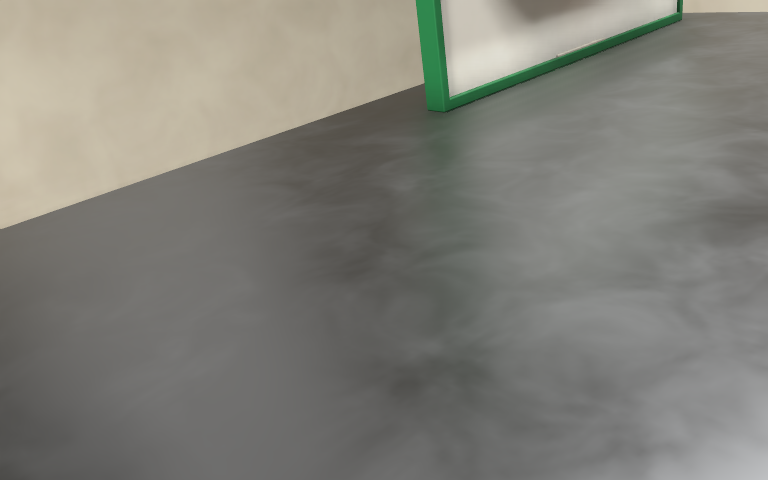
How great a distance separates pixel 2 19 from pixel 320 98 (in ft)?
5.849

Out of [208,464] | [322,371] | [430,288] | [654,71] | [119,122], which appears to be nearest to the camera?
[208,464]

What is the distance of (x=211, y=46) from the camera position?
3680 mm

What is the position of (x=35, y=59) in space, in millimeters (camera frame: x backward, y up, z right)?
(-3117, 819, -1580)

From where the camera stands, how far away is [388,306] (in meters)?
0.337

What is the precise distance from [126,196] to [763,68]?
58.8 cm

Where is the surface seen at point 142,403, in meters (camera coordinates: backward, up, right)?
(-0.290, -0.069, -0.102)

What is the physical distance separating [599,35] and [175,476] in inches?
28.80

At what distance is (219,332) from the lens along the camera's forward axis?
33.6cm

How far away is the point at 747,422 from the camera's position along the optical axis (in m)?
0.233

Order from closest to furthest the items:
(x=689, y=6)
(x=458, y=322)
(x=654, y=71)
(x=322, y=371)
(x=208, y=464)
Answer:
(x=208, y=464) → (x=322, y=371) → (x=458, y=322) → (x=654, y=71) → (x=689, y=6)

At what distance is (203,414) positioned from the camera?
0.912ft

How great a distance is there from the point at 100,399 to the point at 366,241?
0.173 metres

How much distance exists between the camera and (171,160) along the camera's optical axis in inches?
144.46

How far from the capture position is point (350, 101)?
4.407m

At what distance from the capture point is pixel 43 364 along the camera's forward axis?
1.084ft

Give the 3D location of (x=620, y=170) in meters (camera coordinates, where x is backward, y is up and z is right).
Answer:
(-0.460, 0.047, 0.158)

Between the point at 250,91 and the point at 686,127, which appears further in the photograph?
the point at 250,91

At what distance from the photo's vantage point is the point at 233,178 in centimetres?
55.8

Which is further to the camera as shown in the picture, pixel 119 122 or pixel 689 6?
pixel 689 6

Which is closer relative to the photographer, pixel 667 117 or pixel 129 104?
pixel 667 117

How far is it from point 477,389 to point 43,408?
186 millimetres

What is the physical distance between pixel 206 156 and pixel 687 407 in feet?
12.334
